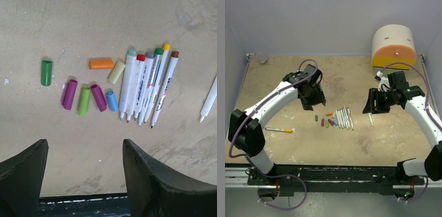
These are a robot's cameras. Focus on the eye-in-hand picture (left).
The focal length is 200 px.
**Question:** Determine whether the lone yellow-tipped pen seen at [213, 94] is within 0.2 m of the end-effector fingertips. Reply YES or NO.
**Answer:** NO

